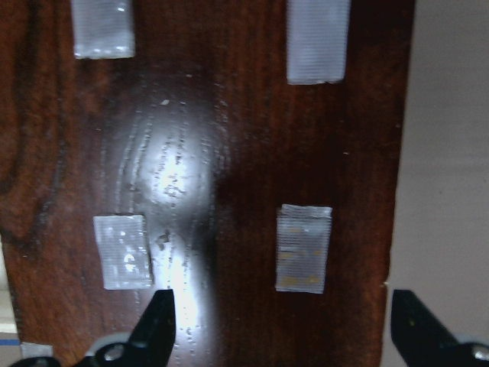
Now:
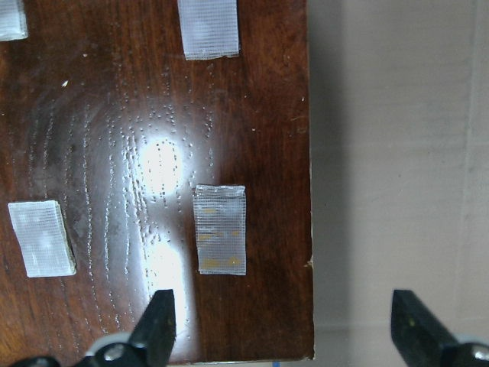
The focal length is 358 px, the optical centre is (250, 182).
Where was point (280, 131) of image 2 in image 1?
[371, 158]
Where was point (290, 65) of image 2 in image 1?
[389, 93]
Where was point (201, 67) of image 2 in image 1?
[301, 92]
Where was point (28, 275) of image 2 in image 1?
[105, 287]
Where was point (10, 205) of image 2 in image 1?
[95, 218]
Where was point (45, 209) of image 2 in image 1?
[131, 223]
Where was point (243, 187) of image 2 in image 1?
[330, 208]
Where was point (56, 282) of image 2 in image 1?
[132, 295]
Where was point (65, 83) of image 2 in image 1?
[164, 102]
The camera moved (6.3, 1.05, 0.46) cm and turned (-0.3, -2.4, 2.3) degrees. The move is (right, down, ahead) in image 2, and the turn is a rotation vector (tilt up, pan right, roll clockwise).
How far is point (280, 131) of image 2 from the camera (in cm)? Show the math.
Match in image 1: (371, 158)
Lens distortion: small
Without the rotation = (371, 158) rotated by (0.3, 2.4, -2.3) degrees = (387, 151)
Disparity in x = 387 - 280 = 107 px
Pixels from centre = 387 - 250 = 137 px
Depth = (focal length × move right - pixels from centre × move ahead) / disparity = (358 × 6.3 - 137 × 0.46) / 107 = (2255.4 - 63.02) / 107 = 2192.38 / 107 = 20.5 cm
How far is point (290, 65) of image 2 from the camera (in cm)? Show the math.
Match in image 1: (389, 93)
Lens distortion: small
Without the rotation = (389, 93) rotated by (0.3, 2.4, -2.3) degrees = (403, 84)
Disparity in x = 403 - 290 = 113 px
Pixels from centre = 403 - 250 = 153 px
Depth = (focal length × move right - pixels from centre × move ahead) / disparity = (358 × 6.3 - 153 × 0.46) / 113 = (2255.4 - 70.38) / 113 = 2185.02 / 113 = 19.3 cm
